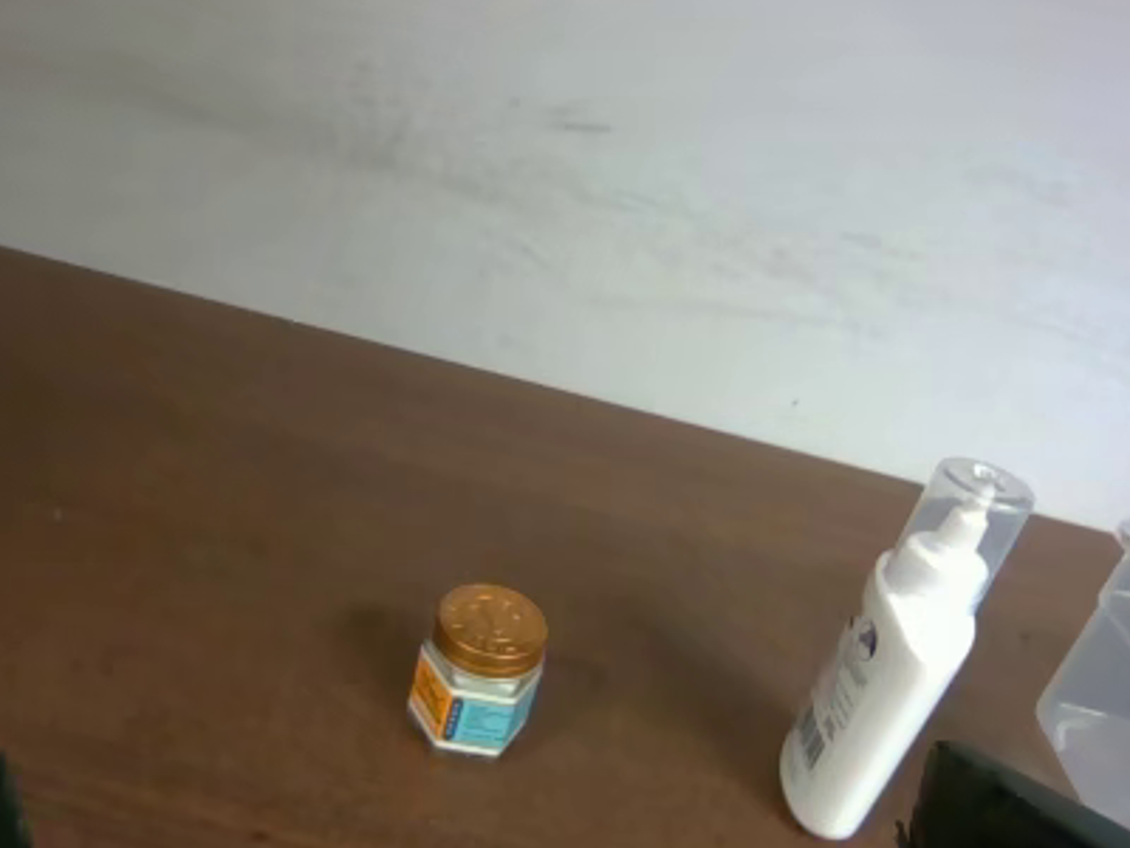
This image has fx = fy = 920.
Question: If someone meant to list the white bottle @ 905,643 and the small gold-lidded jar @ 478,671 from left to right but mistakenly went right to left, which would they name first, the small gold-lidded jar @ 478,671 or the white bottle @ 905,643?
Answer: the white bottle

Question: If some code reports x(the white bottle @ 905,643) < x(the small gold-lidded jar @ 478,671) for this photo, which way across the image, right or left, does its x-axis run?
Answer: left

